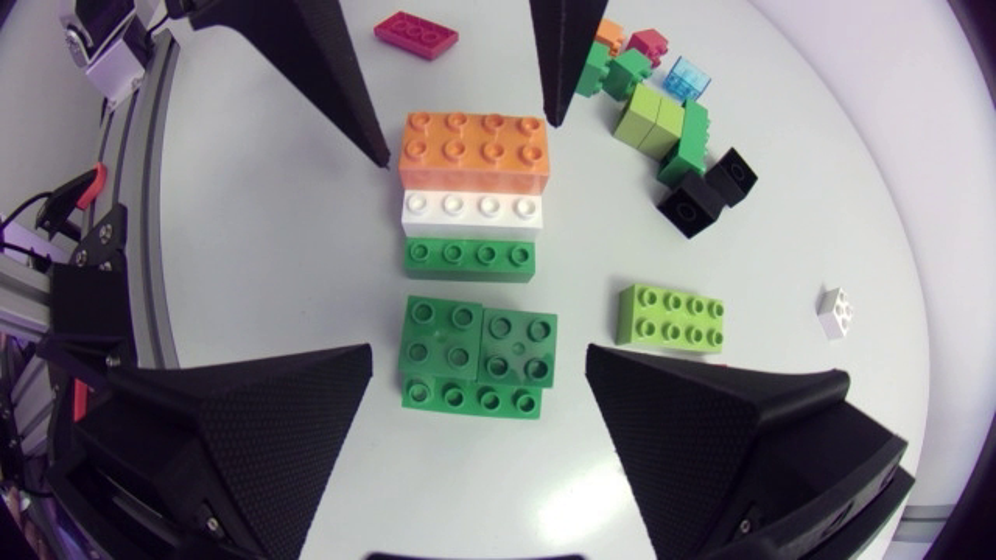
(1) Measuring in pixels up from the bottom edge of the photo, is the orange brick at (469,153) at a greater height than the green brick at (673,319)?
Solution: yes
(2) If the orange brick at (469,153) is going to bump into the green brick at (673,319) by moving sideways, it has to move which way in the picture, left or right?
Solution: right
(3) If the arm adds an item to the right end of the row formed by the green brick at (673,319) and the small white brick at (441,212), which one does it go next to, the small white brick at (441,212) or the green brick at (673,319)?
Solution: the green brick
